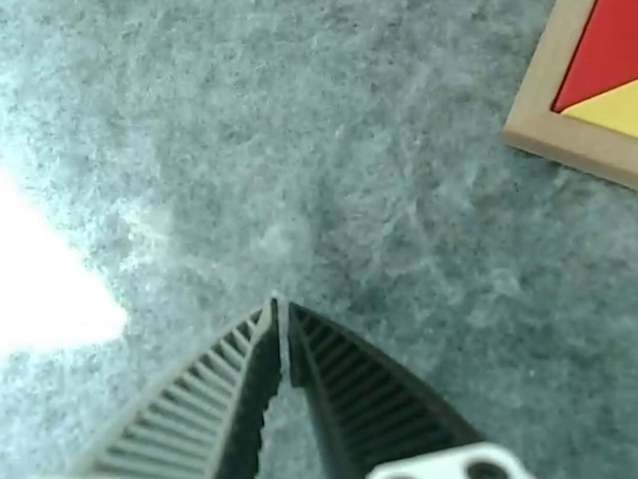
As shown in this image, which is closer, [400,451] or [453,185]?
[400,451]

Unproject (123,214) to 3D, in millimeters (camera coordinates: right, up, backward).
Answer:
(-58, 7, -158)

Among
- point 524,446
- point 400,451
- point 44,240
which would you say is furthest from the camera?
point 44,240

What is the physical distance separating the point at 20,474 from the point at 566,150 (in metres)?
0.170

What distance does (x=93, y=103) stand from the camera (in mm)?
170

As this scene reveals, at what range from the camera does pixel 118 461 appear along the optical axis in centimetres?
8.4

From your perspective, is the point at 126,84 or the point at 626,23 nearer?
the point at 626,23

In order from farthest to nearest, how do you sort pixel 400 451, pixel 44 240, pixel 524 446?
pixel 44 240
pixel 524 446
pixel 400 451

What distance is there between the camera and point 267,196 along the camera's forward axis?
0.493ft

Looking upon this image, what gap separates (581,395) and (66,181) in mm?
155

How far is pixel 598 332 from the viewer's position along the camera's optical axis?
131mm

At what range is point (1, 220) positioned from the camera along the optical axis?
0.167 m

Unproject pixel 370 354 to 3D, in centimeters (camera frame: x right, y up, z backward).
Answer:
(1.0, -2.3, -10.6)

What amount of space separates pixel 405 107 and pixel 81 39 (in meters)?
0.111

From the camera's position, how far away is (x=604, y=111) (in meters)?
0.129

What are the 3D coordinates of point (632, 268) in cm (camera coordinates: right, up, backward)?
(7.6, -0.7, -13.0)

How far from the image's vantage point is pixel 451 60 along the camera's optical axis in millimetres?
149

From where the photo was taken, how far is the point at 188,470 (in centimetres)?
8.1

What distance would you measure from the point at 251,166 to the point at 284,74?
0.029m

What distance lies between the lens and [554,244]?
0.433 ft

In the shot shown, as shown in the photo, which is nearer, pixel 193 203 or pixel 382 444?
pixel 382 444

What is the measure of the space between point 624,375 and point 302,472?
0.081 m

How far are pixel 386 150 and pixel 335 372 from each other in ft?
0.222
